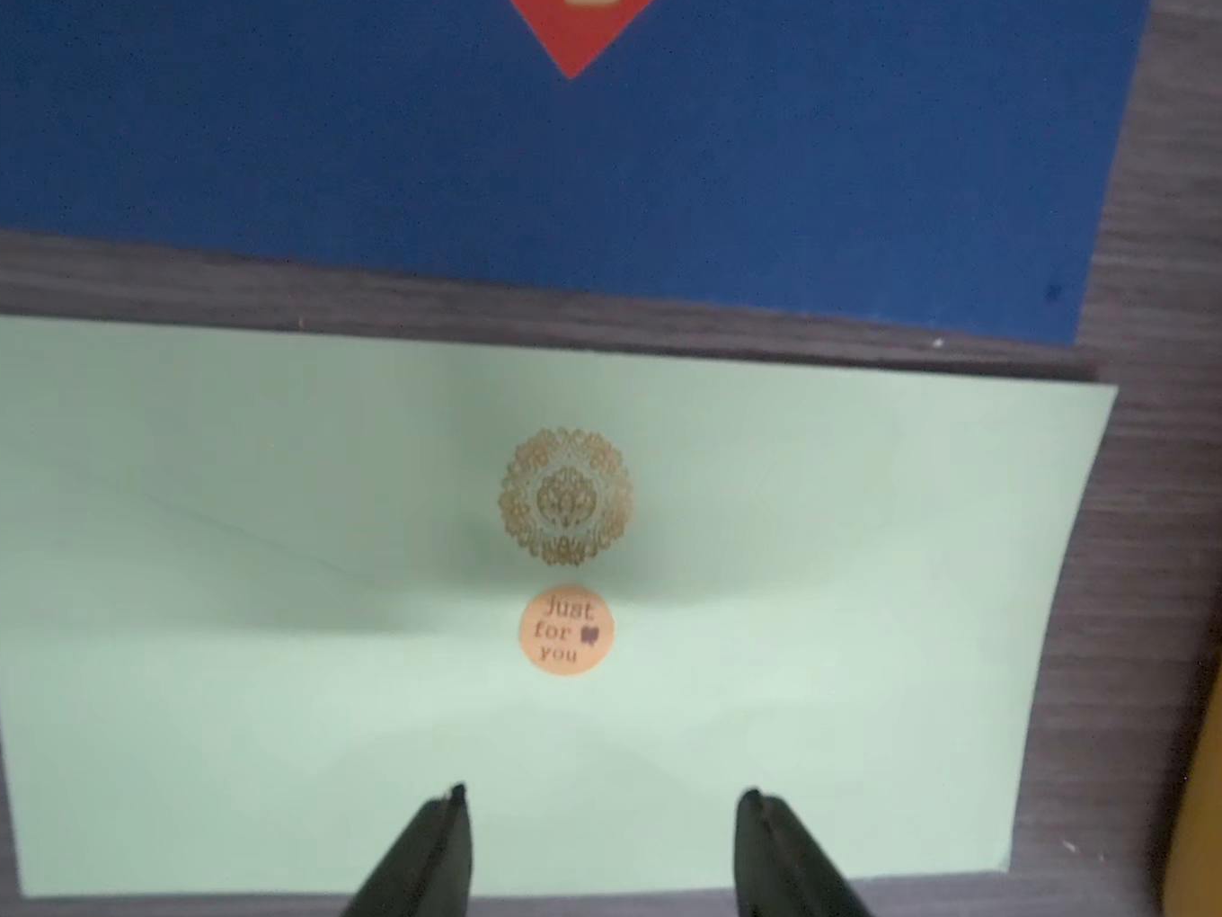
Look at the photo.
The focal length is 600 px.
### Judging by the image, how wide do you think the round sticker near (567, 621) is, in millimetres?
19 millimetres

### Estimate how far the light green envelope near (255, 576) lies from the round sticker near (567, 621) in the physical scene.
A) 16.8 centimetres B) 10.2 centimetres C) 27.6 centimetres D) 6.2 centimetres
D

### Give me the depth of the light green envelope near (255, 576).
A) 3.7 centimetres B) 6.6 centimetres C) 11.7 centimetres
C

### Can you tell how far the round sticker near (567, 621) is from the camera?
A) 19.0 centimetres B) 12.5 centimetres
B

